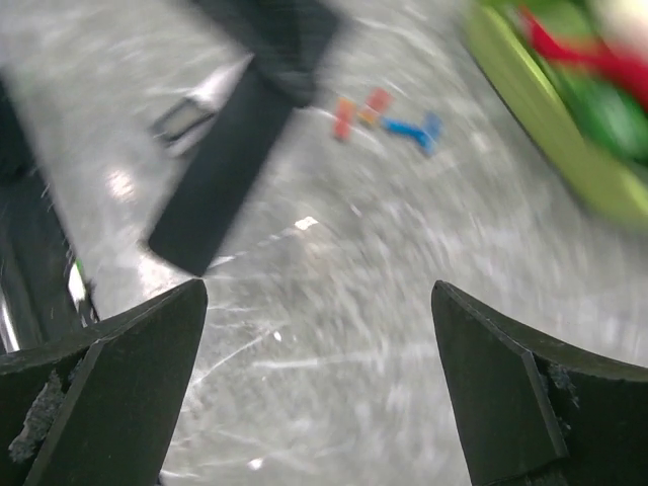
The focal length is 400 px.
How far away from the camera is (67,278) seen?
13.93 inches

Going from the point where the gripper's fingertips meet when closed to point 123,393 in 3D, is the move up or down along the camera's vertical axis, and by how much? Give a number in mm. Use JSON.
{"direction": "down", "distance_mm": 17}

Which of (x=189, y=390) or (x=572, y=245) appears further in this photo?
(x=572, y=245)

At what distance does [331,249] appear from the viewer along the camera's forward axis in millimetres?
386

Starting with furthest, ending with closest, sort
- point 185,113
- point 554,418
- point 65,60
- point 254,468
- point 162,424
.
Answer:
1. point 65,60
2. point 185,113
3. point 254,468
4. point 162,424
5. point 554,418

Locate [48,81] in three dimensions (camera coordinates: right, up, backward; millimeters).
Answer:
(-287, 161, -399)

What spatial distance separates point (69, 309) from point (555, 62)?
44.7 centimetres

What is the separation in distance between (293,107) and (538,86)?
0.290 metres

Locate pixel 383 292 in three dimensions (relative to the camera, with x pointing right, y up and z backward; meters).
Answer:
(0.049, -0.049, -0.381)

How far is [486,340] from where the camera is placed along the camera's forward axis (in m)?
0.096

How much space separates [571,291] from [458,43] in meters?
0.303

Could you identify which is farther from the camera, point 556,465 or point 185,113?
point 185,113

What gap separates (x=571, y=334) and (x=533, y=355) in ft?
1.231

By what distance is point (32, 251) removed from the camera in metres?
0.356

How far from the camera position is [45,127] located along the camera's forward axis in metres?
0.387

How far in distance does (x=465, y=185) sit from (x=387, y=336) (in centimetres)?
17.7

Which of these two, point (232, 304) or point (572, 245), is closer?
point (232, 304)

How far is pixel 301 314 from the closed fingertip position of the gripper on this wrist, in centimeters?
22.5

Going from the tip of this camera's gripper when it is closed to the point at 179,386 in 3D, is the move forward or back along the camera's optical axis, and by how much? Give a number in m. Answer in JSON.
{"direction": "back", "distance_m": 0.025}

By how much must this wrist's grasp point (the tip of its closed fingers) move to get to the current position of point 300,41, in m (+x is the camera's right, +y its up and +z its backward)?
(-0.008, 0.105, -0.023)

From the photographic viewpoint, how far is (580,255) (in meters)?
0.411

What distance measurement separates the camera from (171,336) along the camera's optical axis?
118 mm

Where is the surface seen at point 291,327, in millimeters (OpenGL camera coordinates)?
(-37, -79, -364)

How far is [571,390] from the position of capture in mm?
62

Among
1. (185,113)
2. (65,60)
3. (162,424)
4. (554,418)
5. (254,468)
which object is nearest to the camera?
(554,418)

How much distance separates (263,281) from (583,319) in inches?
12.55

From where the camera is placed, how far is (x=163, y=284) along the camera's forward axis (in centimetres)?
36.2
